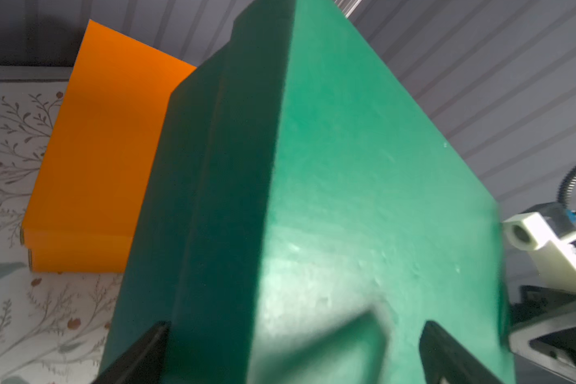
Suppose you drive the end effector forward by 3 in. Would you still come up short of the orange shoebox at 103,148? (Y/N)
Y
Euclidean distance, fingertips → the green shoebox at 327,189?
0.049 m
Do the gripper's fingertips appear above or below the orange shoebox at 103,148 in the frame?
below
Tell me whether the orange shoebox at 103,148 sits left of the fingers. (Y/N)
Y
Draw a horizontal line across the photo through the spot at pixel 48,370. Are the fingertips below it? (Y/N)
N
